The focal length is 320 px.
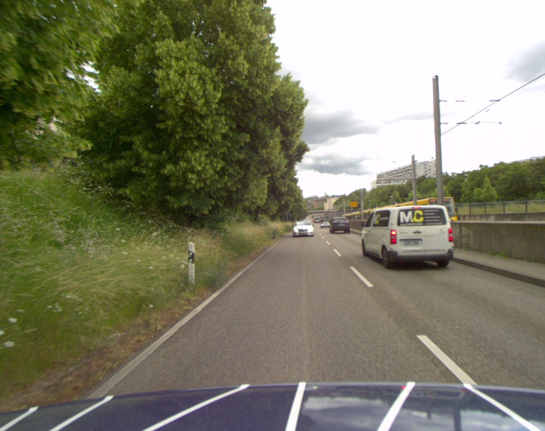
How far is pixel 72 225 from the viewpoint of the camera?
29.7ft

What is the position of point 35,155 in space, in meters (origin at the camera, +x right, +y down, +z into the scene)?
(-2.86, -0.73, 4.26)

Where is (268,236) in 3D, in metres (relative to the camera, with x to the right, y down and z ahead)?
(-0.11, 1.66, 25.05)

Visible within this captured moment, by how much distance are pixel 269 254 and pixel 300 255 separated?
1752 mm

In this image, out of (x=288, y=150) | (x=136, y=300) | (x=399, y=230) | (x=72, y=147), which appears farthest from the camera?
(x=288, y=150)

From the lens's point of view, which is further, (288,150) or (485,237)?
(288,150)

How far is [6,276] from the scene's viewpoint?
15.4 feet

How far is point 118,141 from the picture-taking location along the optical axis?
11311mm

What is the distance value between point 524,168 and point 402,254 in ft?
229

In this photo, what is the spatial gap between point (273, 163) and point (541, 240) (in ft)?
32.3

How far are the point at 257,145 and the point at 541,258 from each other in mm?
9996

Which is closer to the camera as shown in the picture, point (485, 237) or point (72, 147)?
point (72, 147)

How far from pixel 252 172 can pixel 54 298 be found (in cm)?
900

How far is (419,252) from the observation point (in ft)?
24.7

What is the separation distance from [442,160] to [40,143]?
13.5m

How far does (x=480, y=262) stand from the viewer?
9.17 meters

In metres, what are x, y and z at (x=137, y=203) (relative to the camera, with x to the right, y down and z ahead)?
(-4.48, -0.39, 11.44)

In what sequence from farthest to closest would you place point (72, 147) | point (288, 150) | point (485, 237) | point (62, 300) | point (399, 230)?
point (288, 150) > point (485, 237) > point (399, 230) > point (72, 147) > point (62, 300)

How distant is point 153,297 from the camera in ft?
19.8

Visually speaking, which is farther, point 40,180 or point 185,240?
point 185,240

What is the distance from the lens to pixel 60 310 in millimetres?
4717

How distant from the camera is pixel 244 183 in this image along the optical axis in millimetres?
14005

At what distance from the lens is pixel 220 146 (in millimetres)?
11972
